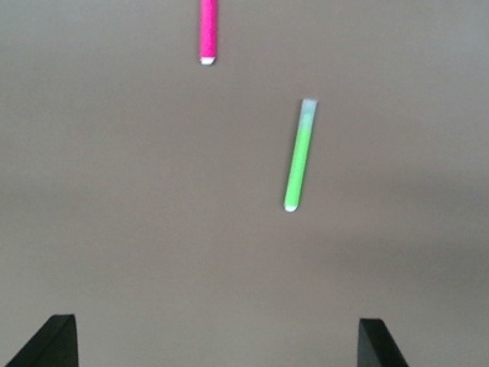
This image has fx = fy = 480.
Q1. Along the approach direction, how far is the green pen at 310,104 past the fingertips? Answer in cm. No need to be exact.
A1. 39

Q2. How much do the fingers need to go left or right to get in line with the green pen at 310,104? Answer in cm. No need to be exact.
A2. 8 to the right

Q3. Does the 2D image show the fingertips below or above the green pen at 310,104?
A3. below

